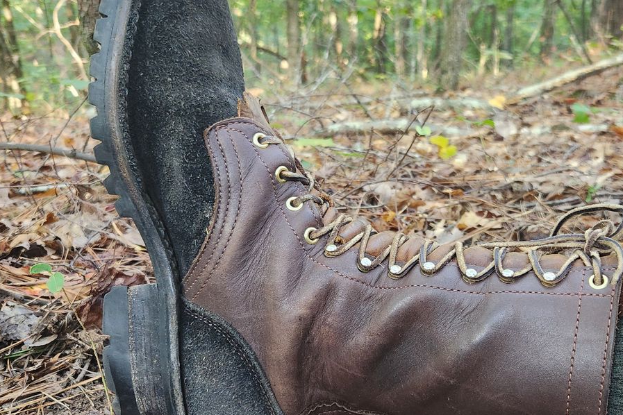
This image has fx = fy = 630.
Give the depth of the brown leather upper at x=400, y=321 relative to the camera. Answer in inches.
roughly 13.9 in

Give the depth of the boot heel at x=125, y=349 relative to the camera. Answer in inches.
roughly 15.3 in

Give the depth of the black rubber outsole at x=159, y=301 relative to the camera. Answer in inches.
roughly 15.7 in

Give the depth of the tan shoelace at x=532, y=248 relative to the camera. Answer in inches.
roughly 14.6 in

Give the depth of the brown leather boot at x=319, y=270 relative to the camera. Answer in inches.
roughly 15.0 in

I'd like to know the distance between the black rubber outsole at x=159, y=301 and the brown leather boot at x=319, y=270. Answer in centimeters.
roughly 10.7 cm

